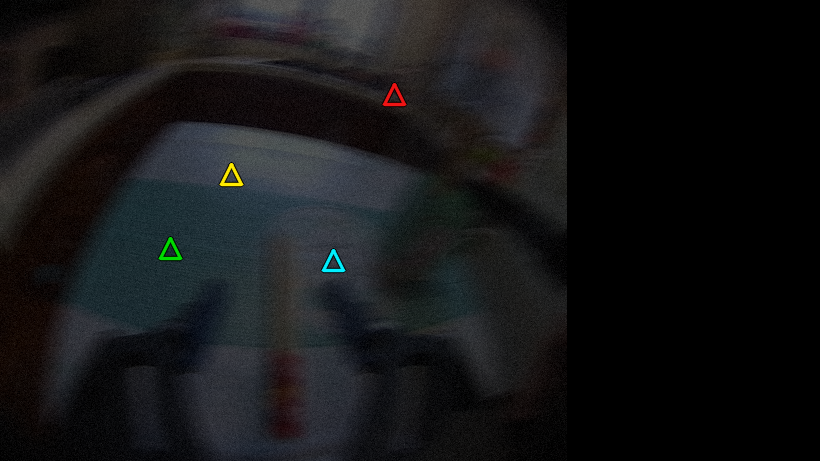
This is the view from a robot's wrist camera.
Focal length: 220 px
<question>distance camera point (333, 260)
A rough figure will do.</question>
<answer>roughly 27 cm</answer>
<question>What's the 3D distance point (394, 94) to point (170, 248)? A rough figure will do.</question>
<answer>roughly 139 cm</answer>
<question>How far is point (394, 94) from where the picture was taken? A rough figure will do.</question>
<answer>roughly 100 cm</answer>
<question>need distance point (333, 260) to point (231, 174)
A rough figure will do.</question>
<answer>roughly 21 cm</answer>
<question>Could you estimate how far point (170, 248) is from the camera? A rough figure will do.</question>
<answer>roughly 23 cm</answer>
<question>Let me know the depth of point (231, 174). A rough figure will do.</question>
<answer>roughly 35 cm</answer>
